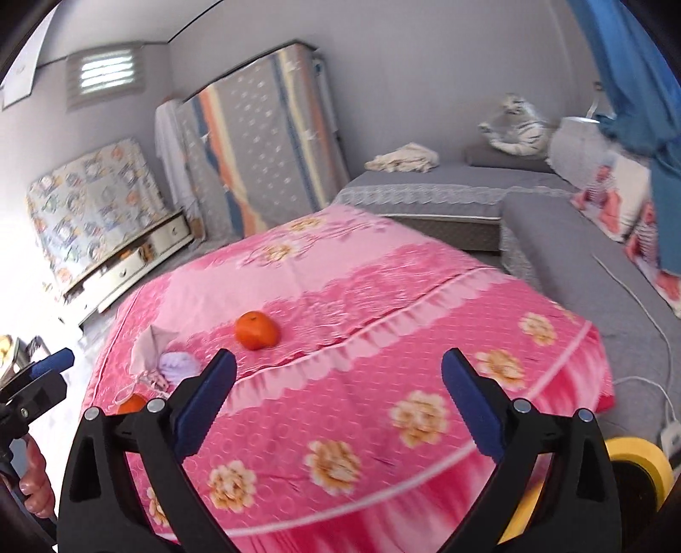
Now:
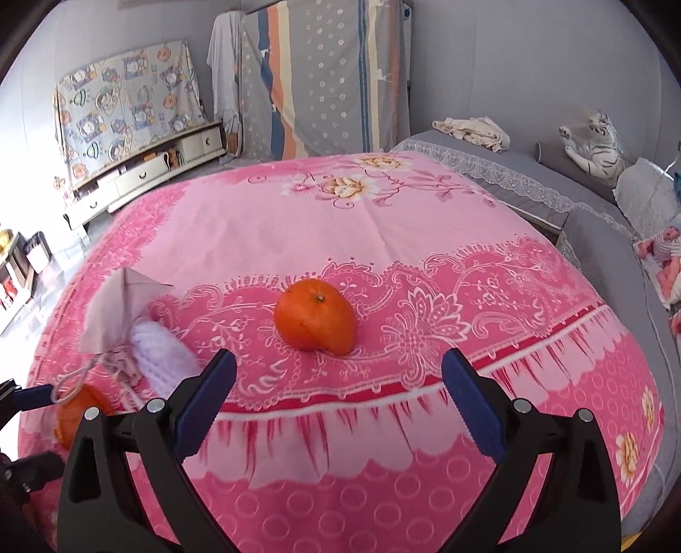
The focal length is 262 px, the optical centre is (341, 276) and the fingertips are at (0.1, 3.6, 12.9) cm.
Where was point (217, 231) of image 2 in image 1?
[198, 302]
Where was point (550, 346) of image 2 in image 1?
[407, 311]
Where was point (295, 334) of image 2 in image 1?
[246, 340]
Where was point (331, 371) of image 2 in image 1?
[269, 356]
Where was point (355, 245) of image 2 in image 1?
[280, 289]
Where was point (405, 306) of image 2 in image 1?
[307, 314]
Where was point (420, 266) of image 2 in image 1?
[320, 290]
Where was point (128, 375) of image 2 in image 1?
[160, 385]
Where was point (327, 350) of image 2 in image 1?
[265, 346]
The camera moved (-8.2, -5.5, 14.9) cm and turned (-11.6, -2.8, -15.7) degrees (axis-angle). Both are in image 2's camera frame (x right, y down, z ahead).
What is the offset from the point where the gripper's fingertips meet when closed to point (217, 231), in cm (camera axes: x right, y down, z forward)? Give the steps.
Match in image 1: (198, 302)
Lens distortion: too large to triangulate
Estimated depth ≈ 29.5 cm
Right of the camera ≈ -15.3 cm
Down from the camera ≈ -5.6 cm
From the fingertips = (right, down, depth) − fingertips = (-15.3, -5.6, 29.5) − (0.1, 3.6, 12.9) = (-15.4, -9.2, 16.6) cm
If I closed now, would that point be between the fingertips? no
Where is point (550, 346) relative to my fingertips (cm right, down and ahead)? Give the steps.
Match in image 1: (407, 311)
Lens distortion: too large to triangulate
Estimated depth ≈ 15.8 cm
Right of the camera ≈ 17.1 cm
Down from the camera ≈ 5.8 cm
From the fingertips = (right, down, depth) − fingertips = (17.1, 5.8, 15.8) − (0.1, 3.6, 12.9) = (17.0, 2.2, 2.9) cm
If I closed now, would that point be between the fingertips? no
